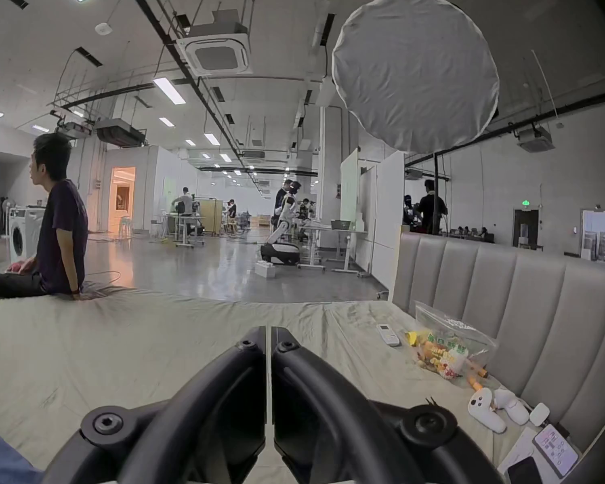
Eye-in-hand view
<question>Say the depth of point x=346, y=101.</question>
<answer>107 cm.</answer>
<question>In terms of depth, which comes first from the camera: point x=164, y=242 or point x=385, y=174?</question>
<answer>Point x=385, y=174.</answer>
<question>Given point x=199, y=51 and point x=395, y=138, return the one farther from the camera.</question>
<answer>Point x=199, y=51.</answer>
<question>Estimate, in the real 3D scene, the distance from point x=385, y=174 to point x=395, y=138.</question>
<answer>209 cm.</answer>
<question>So is point x=272, y=37 further from the camera than 660 cm, would you say? Answer yes or no.</question>
<answer>No.</answer>
<question>If you stretched a string from point x=164, y=242 straight to point x=199, y=51, how long would it be?</question>
<answer>453 cm.</answer>
<question>Along the viewing direction, how far away is point x=410, y=241?</question>
<answer>97 cm.</answer>
